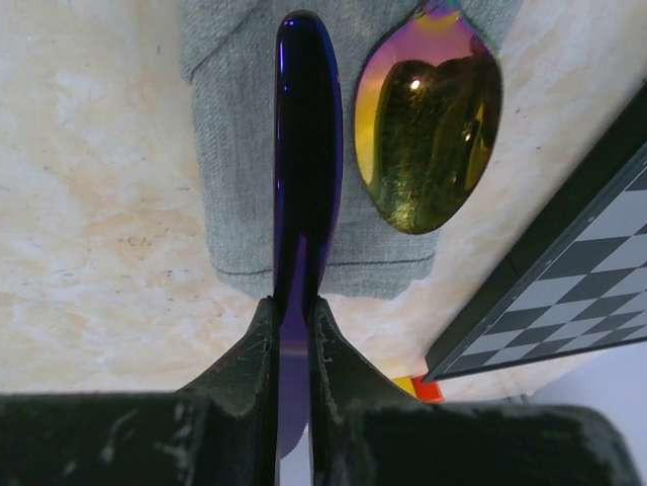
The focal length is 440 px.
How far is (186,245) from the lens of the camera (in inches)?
7.27

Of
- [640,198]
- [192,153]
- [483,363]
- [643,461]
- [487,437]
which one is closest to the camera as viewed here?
[487,437]

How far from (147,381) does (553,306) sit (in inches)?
10.81

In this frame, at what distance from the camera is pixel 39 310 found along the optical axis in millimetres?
198

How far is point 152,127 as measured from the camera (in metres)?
0.135

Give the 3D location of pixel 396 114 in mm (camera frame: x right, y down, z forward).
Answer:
(20, -35, 122)

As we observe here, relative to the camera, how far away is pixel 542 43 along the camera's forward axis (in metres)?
0.143

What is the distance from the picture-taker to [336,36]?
114 millimetres

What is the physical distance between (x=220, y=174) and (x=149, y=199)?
0.143 feet

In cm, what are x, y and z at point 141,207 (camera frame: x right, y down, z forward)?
(-6.8, -1.3, 16.0)

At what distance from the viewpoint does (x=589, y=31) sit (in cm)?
14.4

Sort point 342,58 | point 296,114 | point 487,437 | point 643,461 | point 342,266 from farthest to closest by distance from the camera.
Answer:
1. point 643,461
2. point 342,266
3. point 342,58
4. point 296,114
5. point 487,437

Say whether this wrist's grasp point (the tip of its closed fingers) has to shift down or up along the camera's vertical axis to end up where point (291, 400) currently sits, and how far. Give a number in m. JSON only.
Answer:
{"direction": "down", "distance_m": 0.026}

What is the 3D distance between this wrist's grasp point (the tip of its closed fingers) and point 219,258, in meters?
0.036

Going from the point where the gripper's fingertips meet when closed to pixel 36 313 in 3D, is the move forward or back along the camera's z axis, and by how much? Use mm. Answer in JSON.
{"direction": "forward", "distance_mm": 51}

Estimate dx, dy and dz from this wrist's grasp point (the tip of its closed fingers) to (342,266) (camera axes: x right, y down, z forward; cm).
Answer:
(1.6, -1.2, 2.2)

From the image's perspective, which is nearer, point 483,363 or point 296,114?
point 296,114

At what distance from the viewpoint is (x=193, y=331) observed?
24.9 cm

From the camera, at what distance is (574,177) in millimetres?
202

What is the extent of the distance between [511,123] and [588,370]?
0.522 meters

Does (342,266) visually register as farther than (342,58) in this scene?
Yes

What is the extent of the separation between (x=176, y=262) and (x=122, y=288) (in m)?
0.031

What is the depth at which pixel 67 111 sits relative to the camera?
0.123 meters

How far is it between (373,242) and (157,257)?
0.094 metres

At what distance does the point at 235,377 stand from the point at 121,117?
0.296 feet

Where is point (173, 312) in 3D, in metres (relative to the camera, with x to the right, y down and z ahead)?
(-0.079, 0.036, 0.226)
